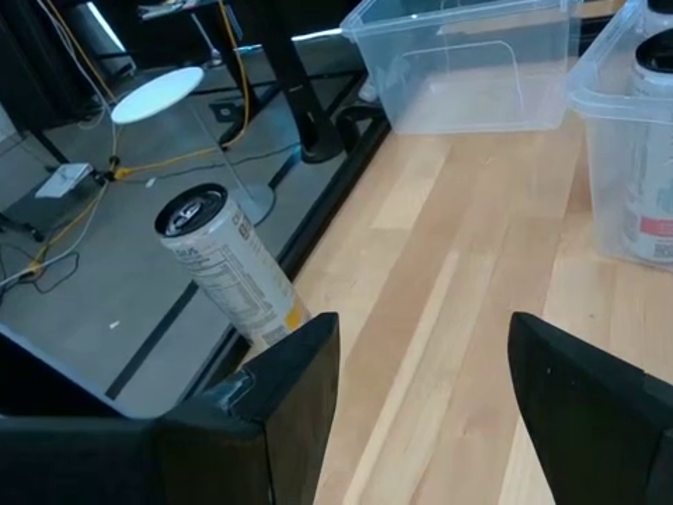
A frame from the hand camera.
Q1. camera to the spot at [268, 359] longer than camera to the dark-topped can @ [222, 260]? Yes or no?
A1. No.

Q2. Could you estimate how far the spot at [115, 330] is from the camera?
A2. That's 1.922m.

Q3. Between the spot at [626, 282] and the spot at [571, 32], what's closest to the camera?
A3. The nearer one is the spot at [626, 282].

